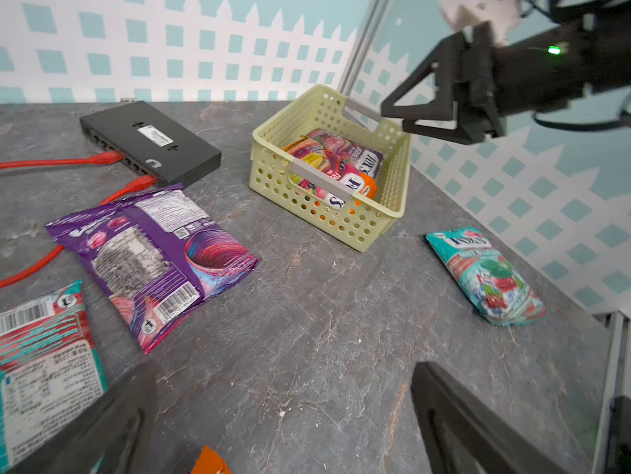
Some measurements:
How far should the end effector advance along its axis to be level with the basket near <366, 216> (inches)? Leave out the unit.
=> 9.5
How much more forward travel do the fingers need to be level with the purple bag near <158, 255> (inches)? Leave out the unit.
=> 6.1
Is the teal candy bag near <497, 290> on the gripper's right or left side?
=> right
Gripper pointing at the basket near <366, 216> with under 2 inches of offset from its axis?
=> No.
How much farther forward along the gripper's axis is the teal candy bag near <497, 290> than the fingertips (inches)? Leave out the unit.
=> 9.1
